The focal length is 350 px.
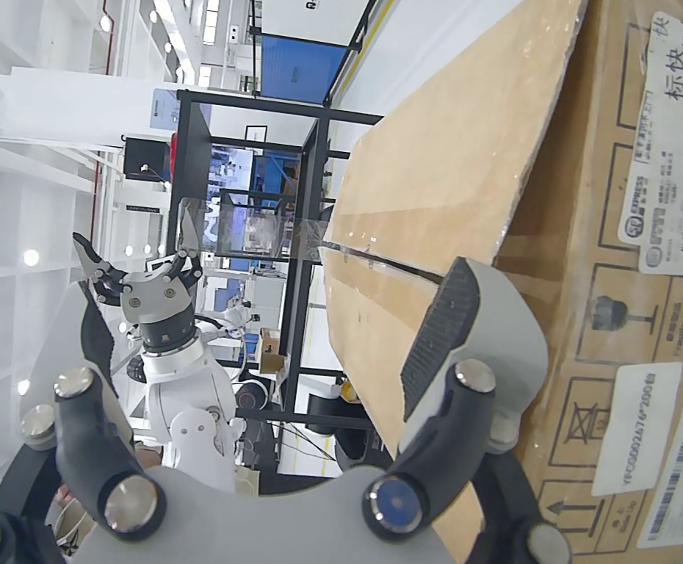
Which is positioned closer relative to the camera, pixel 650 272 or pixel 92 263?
pixel 650 272

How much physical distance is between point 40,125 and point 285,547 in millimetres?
4992

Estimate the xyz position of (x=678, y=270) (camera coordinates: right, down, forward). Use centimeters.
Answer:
(11.1, -0.4, 13.0)

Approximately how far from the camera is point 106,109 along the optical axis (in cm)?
340.3

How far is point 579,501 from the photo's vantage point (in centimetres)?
14.3

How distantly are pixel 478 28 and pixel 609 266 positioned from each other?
193.6cm

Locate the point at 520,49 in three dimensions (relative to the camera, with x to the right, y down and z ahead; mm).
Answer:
(71, -90, 139)

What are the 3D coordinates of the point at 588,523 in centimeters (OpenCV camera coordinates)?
(8.9, 8.7, 14.6)

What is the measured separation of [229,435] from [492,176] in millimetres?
415

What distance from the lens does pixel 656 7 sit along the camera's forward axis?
108 mm

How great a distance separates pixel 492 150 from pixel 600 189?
0.043m

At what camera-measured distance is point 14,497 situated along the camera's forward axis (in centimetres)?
6.3

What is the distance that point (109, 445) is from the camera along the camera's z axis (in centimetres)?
6.4

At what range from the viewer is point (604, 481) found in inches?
5.63

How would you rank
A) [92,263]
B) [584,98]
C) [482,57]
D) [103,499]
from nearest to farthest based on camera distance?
[103,499] → [584,98] → [482,57] → [92,263]

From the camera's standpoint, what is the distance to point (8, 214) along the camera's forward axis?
363.7 centimetres

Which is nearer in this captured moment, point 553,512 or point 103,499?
point 103,499

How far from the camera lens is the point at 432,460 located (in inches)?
2.80

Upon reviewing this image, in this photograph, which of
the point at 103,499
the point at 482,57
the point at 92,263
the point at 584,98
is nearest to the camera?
the point at 103,499

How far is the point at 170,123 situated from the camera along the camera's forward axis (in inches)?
139.66

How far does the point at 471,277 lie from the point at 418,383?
3.0cm

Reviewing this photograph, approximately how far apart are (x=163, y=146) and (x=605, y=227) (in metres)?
4.329
